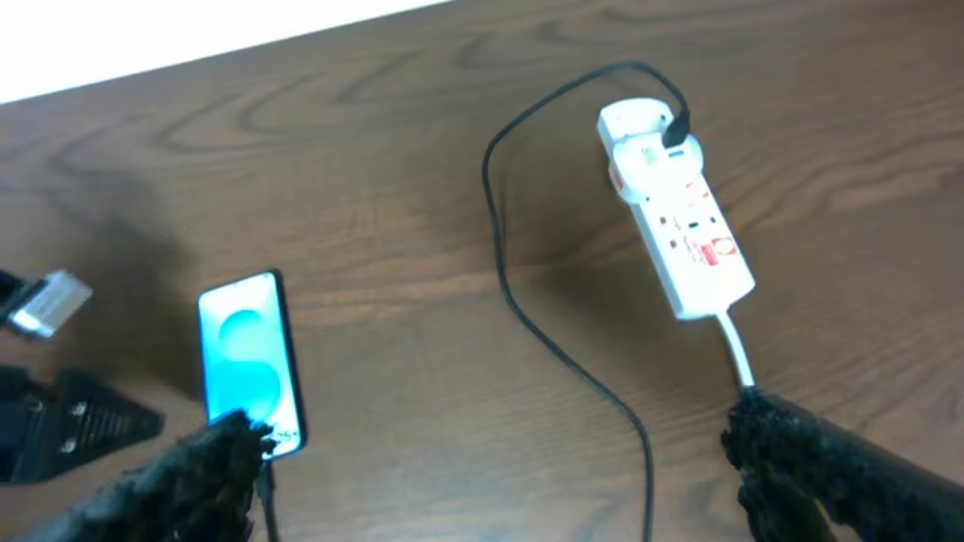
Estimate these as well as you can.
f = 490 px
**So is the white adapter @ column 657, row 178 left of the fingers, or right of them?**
Right for the white adapter @ column 657, row 178.

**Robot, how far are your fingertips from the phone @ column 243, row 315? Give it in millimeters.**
My estimate: 390 mm.

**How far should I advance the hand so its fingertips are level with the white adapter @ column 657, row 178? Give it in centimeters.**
Roughly 31.9 cm ahead of the tips.

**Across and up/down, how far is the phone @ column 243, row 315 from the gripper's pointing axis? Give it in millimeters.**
Move the gripper 208 mm to the left and 143 mm down.

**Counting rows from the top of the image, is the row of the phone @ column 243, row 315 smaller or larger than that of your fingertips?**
The row number is smaller for the phone @ column 243, row 315.

